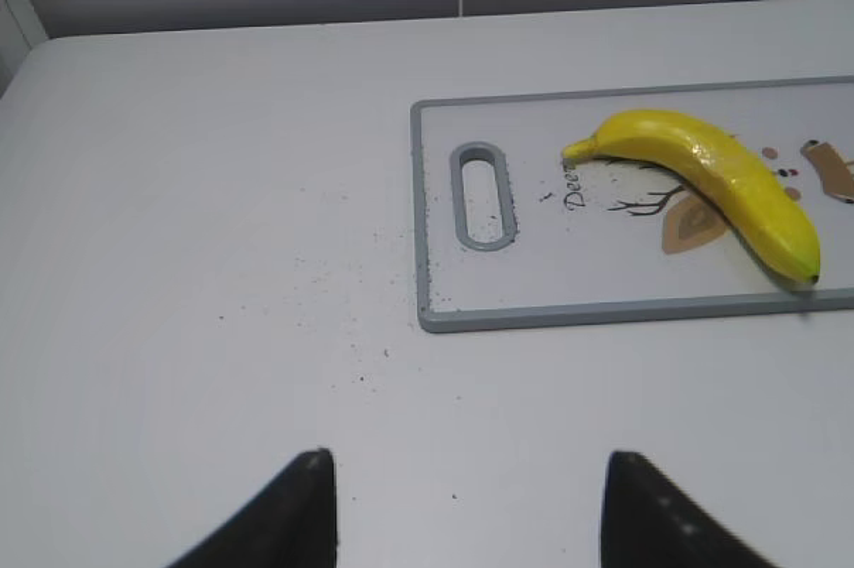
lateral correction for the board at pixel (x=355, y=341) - Left
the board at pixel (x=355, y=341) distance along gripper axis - 28.7 centimeters
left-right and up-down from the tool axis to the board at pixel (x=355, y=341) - Left by 6.5 centimeters, then down by 8.7 centimeters
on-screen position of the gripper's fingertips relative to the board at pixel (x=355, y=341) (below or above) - Below
